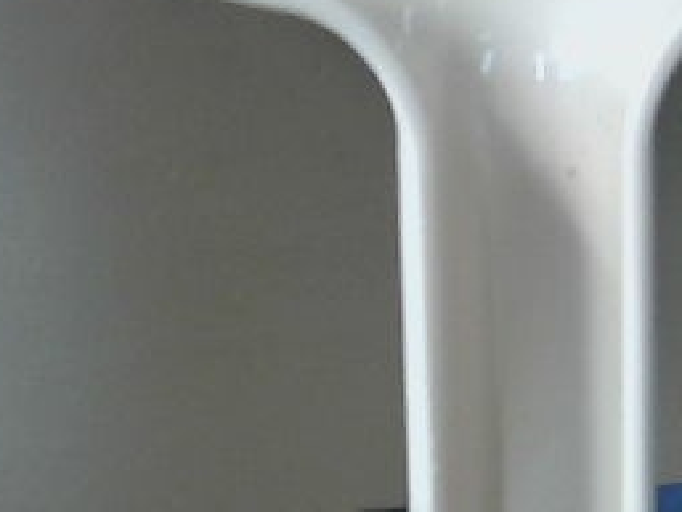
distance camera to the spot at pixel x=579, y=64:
15.1 centimeters
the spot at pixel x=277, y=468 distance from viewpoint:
25.2 centimeters
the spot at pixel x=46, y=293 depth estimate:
24.3 centimeters
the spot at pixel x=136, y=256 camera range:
24.1 centimeters
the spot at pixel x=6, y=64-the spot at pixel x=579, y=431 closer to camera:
the spot at pixel x=579, y=431
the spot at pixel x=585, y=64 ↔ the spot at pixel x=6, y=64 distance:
12.2 centimeters
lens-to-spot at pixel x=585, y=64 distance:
15.1 centimeters
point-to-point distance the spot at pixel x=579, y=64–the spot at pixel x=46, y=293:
13.0 centimeters
